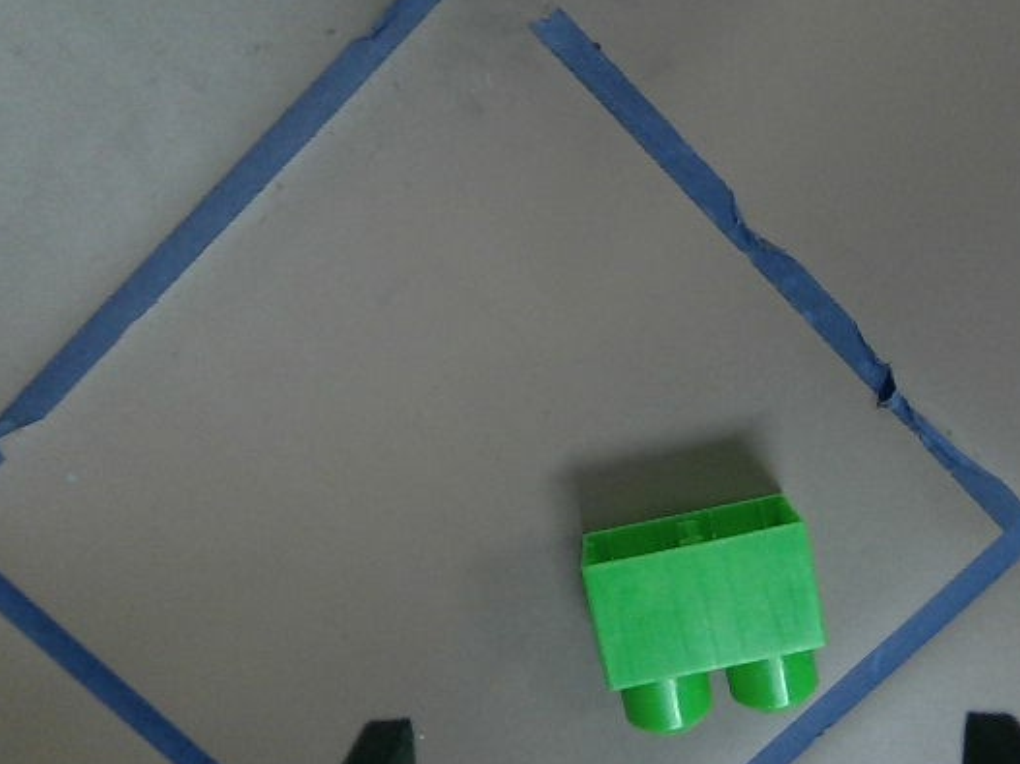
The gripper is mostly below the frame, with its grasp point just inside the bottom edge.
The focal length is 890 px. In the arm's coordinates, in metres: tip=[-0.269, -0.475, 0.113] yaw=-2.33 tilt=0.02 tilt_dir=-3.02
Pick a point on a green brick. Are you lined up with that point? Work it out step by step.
Green brick: at (697, 592)
Where the gripper would land: (658, 596)
Offset right in the picture ≈ 0.011 m
Offset up in the picture ≈ 0.000 m
Picture right, in the arm's axes = (cos(yaw), sin(yaw)) = (cos(-2.33), sin(-2.33)) = (-0.688, -0.725)
Picture up, in the arm's axes = (-sin(yaw), cos(yaw)) = (0.725, -0.688)
Move = offset right × picture right + offset up × picture up = 0.011 × (-0.688, -0.725) + 0.000 × (0.725, -0.688) = (-0.008, -0.008) m
Target = tip + move = (-0.269, -0.475) + (-0.008, -0.008) = (-0.277, -0.483) m
Distance to move = √((-0.008)² + (-0.008)²) = 0.011 m
Lined up (within 0.02 m)? 0.011 < 0.02, so yes
